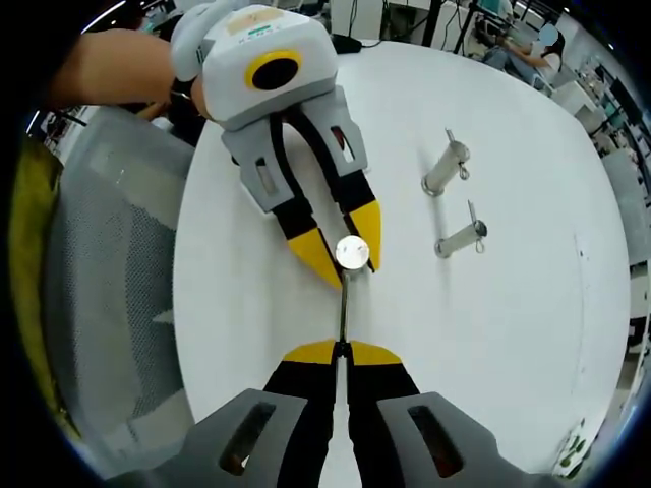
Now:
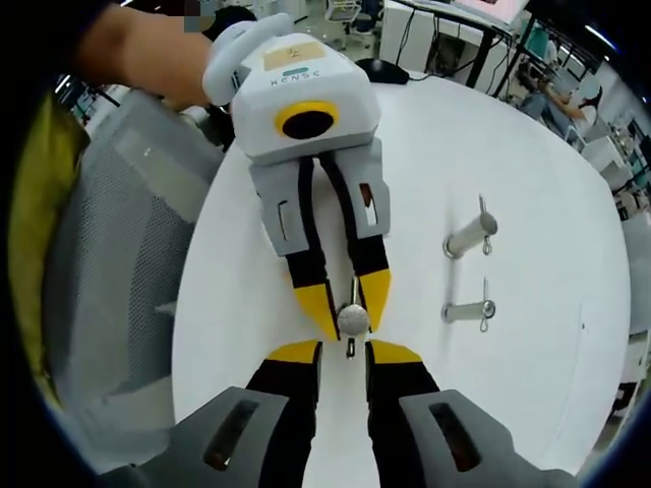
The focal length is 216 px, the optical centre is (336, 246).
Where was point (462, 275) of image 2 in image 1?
[446, 208]
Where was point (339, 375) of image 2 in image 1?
[347, 331]
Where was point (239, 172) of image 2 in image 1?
[213, 155]
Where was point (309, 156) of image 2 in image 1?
[278, 112]
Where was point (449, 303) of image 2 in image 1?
[440, 239]
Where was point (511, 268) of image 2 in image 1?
[495, 200]
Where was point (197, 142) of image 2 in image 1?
[168, 141]
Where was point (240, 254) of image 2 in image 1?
[227, 232]
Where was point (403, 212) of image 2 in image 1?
[376, 162]
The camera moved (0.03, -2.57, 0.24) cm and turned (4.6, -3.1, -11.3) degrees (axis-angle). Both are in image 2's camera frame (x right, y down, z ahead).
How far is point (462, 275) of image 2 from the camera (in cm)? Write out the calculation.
Match in image 1: (446, 208)
Lens distortion: too large to triangulate
Estimated depth ≈ 18.8 cm
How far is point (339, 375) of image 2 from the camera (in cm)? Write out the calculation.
Match in image 1: (347, 331)
Lens distortion: too large to triangulate
Estimated depth ≈ 16.3 cm
